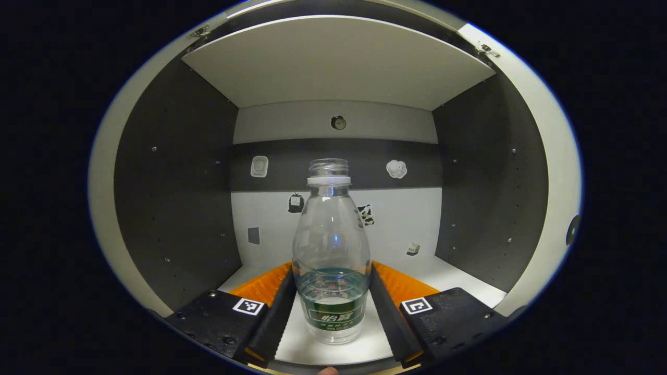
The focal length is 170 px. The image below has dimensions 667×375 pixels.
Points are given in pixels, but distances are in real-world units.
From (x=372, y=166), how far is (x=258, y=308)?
325 mm

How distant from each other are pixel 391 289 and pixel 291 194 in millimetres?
271

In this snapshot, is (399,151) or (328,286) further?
(399,151)

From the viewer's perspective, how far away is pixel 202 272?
17.9cm

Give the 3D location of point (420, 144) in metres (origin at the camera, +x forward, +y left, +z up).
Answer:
(0.339, -0.208, 0.124)

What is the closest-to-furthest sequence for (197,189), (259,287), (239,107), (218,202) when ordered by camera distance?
(259,287)
(197,189)
(218,202)
(239,107)

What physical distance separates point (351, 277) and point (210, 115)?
1.141 ft

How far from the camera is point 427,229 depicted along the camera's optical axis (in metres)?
0.350

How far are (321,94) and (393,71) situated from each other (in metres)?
0.161

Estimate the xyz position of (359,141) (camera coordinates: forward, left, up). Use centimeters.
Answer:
(33.0, -5.8, 11.4)

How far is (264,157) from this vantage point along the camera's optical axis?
316 millimetres

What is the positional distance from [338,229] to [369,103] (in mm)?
350

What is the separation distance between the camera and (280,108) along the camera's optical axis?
31.8 centimetres

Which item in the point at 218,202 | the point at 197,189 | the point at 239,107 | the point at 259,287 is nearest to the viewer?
the point at 259,287

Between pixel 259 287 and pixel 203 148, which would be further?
pixel 203 148

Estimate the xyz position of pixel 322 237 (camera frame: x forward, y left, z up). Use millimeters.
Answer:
(108, 6, -36)

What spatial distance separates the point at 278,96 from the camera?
297 millimetres

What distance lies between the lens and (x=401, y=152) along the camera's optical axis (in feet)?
1.104

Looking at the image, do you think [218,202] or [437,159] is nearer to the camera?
[218,202]

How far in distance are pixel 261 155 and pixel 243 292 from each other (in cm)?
29.8

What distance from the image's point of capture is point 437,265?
0.305 meters

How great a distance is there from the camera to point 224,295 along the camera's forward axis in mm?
64

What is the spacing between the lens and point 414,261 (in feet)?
1.149
